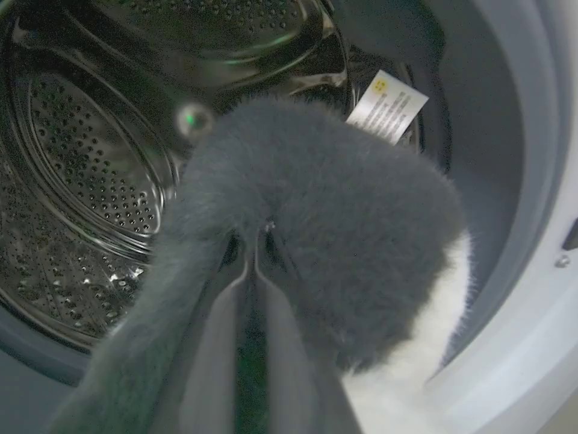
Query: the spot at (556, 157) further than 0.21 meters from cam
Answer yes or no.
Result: No.
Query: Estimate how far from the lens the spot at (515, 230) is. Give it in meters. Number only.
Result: 0.162
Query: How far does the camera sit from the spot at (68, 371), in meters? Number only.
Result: 0.194
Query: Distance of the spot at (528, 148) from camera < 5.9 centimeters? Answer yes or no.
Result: No.
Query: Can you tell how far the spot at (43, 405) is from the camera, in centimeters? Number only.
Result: 16.4
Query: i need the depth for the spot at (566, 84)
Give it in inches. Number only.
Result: 5.0
